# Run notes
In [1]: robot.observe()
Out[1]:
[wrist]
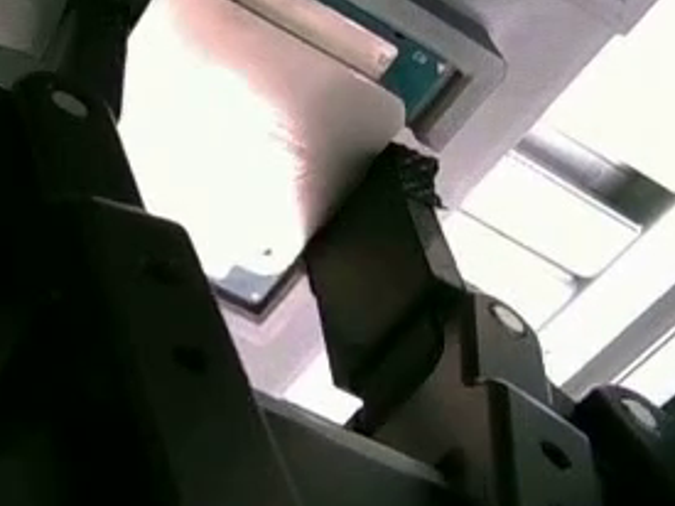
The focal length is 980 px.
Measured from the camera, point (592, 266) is 20 centimeters away.
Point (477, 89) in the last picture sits 15 centimeters from the camera.
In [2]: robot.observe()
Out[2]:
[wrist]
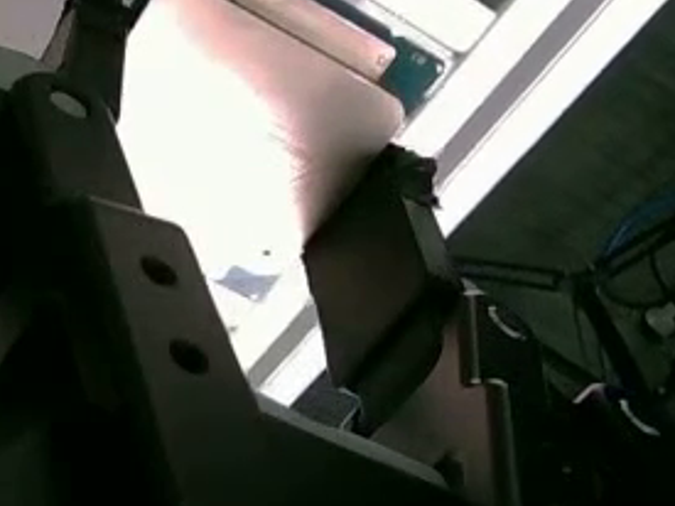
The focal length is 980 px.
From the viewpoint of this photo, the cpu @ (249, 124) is 14 centimeters away.
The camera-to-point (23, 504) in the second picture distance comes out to 7 centimeters.
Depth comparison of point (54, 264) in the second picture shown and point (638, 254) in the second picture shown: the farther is point (638, 254) in the second picture shown.
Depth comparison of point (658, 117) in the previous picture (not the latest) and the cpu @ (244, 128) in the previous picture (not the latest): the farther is point (658, 117) in the previous picture (not the latest).
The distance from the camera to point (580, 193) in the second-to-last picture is 19 centimeters.
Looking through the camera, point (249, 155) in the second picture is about 15 centimeters away.
